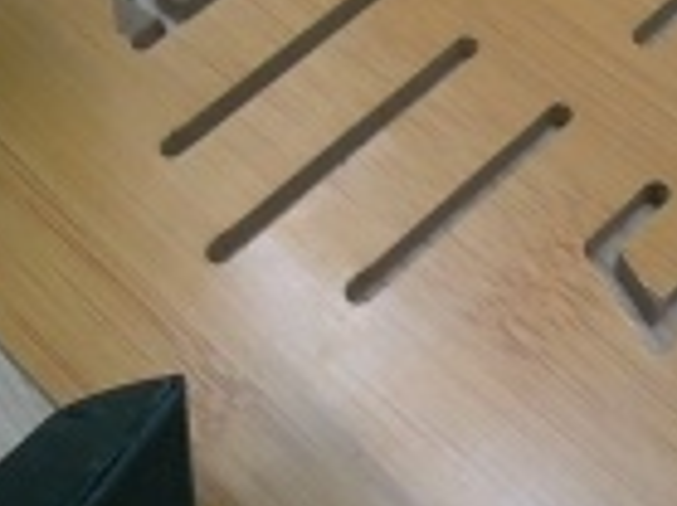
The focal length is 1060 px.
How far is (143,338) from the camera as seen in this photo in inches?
4.67

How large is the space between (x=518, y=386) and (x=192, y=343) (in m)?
0.036

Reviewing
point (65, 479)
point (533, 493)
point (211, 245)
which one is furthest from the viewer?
point (211, 245)

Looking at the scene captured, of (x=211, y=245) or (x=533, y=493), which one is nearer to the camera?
(x=533, y=493)

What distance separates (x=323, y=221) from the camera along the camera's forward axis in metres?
0.123

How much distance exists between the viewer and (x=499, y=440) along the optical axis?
0.107 m

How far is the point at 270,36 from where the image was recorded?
0.137 m

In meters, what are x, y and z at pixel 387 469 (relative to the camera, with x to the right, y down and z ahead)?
(0.005, 0.022, 0.107)

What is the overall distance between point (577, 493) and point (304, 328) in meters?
0.035

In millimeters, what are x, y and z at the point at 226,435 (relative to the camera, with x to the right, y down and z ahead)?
(-11, 19, 112)

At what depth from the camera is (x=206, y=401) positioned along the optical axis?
114 millimetres

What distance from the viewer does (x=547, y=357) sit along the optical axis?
111mm

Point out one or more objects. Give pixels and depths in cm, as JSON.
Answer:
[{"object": "trivet", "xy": [557, 493], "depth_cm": 10.3}]

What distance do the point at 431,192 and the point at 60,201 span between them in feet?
0.140

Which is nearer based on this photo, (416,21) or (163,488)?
(163,488)

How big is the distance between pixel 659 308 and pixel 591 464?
19 millimetres

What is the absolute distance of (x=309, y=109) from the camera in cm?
13.1

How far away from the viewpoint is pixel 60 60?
14.0 cm
